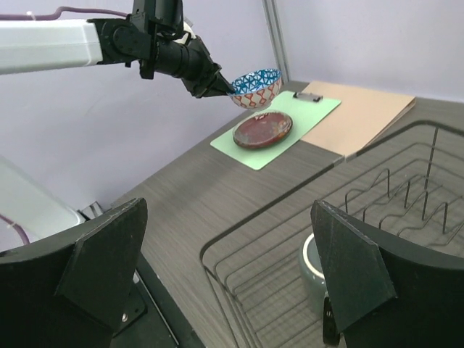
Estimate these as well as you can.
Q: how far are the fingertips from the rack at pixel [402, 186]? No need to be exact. 45 centimeters
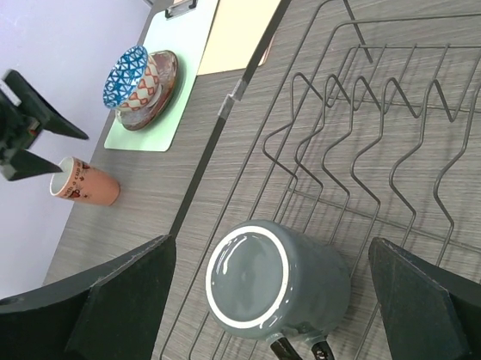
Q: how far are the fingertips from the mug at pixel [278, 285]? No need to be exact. 8 centimeters
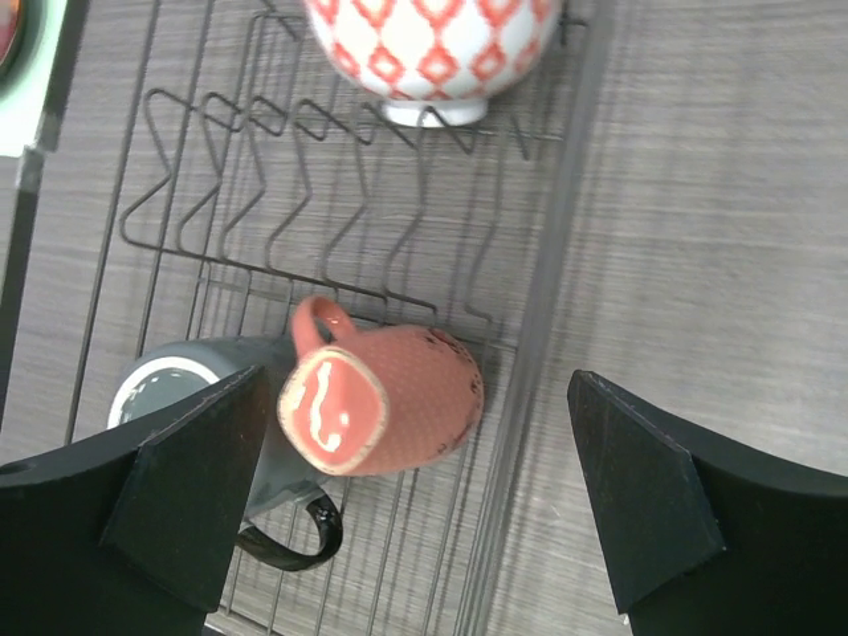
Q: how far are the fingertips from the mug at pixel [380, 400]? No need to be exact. 4 centimeters
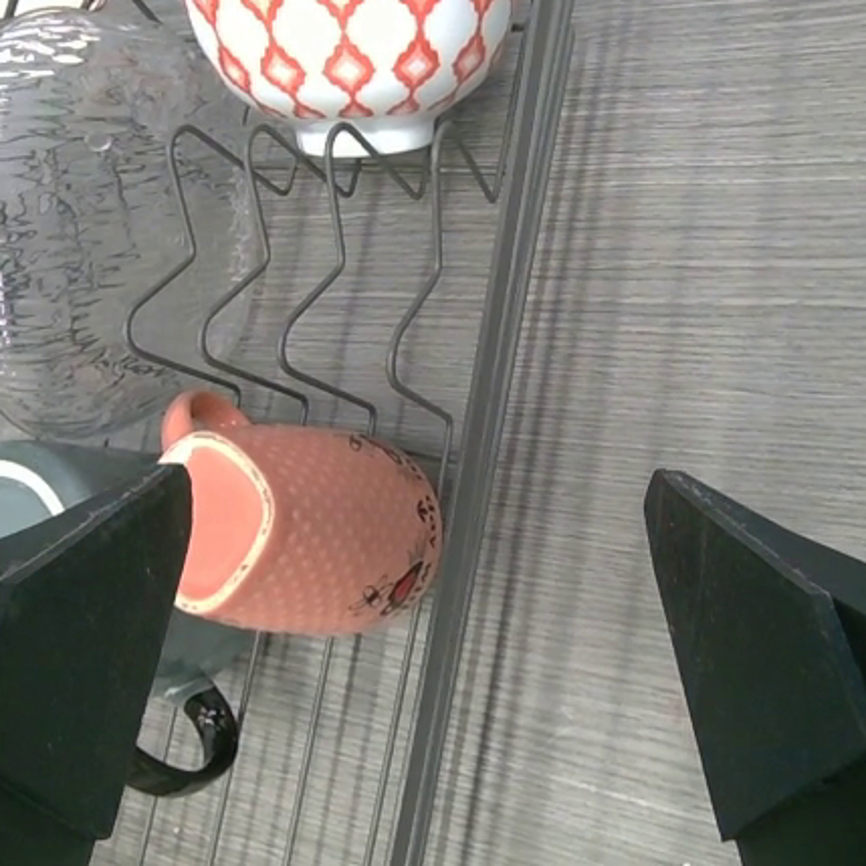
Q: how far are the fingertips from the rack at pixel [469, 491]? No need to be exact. 5 centimeters
